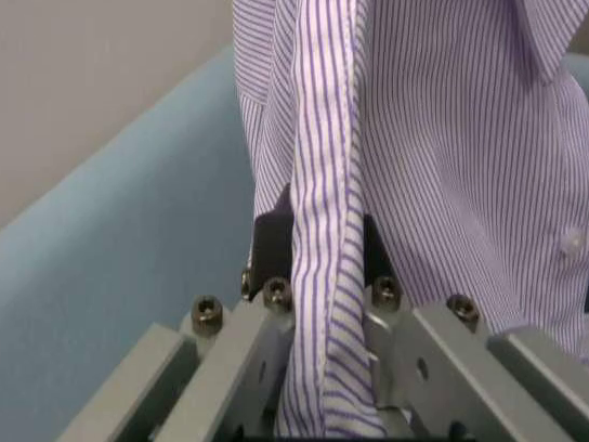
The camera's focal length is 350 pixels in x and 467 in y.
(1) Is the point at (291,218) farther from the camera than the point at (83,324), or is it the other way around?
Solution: The point at (83,324)
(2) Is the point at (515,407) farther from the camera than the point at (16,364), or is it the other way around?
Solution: The point at (16,364)
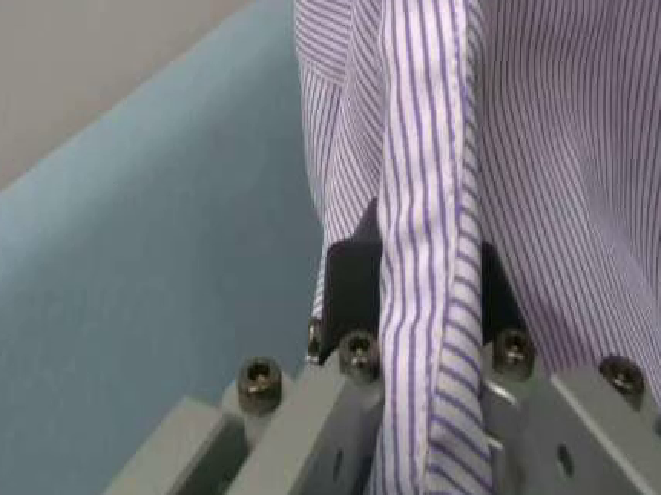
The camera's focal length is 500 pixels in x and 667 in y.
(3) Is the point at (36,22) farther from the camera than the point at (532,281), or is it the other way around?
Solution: The point at (36,22)
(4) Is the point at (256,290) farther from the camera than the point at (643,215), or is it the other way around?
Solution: The point at (256,290)
